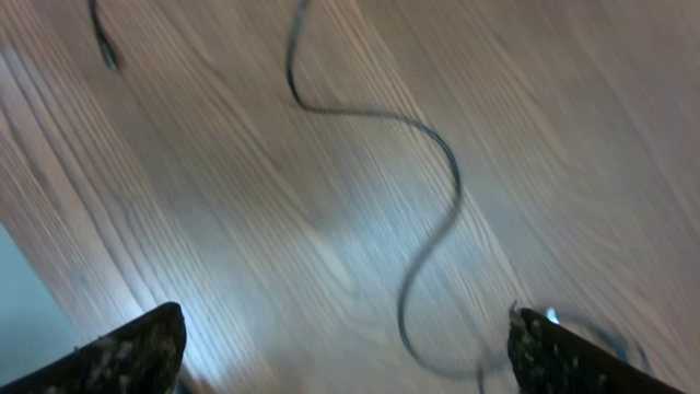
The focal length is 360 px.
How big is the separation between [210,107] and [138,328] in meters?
0.329

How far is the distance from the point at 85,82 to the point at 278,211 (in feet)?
0.759

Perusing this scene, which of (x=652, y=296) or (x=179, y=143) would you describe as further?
(x=652, y=296)

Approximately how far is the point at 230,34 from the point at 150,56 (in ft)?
0.273

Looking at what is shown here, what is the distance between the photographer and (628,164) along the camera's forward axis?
1.350 ft

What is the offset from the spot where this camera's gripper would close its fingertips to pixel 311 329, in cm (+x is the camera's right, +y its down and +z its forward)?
(-4.2, 10.8, 28.6)

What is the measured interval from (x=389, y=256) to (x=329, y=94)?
185 mm

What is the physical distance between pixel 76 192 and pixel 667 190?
65.6cm

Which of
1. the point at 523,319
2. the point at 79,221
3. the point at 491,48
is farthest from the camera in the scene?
the point at 491,48

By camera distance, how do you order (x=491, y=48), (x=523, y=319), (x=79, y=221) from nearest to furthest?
(x=523, y=319) → (x=79, y=221) → (x=491, y=48)

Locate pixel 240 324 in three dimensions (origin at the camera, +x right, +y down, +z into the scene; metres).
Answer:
(-0.117, 0.134, 0.374)

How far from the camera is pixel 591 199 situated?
40.8 centimetres

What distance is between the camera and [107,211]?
358 mm

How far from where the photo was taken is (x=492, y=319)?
1.313 ft

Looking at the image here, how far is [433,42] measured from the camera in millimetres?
386

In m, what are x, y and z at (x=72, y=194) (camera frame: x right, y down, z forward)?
(-0.281, -0.003, 0.354)

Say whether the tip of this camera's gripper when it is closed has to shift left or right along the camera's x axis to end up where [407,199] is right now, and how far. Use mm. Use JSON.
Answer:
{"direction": "right", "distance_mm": 62}

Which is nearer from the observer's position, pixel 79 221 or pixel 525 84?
pixel 79 221

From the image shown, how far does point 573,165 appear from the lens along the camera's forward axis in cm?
40.5

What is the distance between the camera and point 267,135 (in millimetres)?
371

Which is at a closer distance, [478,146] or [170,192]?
[170,192]

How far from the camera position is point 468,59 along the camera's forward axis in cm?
39.0

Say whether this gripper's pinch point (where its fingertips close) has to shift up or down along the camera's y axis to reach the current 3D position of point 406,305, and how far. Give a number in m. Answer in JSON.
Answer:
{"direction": "down", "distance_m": 0.085}

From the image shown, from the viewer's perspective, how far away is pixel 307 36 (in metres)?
0.373

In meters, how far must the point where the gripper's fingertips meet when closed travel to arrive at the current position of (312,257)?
0.288

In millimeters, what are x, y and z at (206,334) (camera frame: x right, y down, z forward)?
(-152, 143, 371)

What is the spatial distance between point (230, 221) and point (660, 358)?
0.526 metres
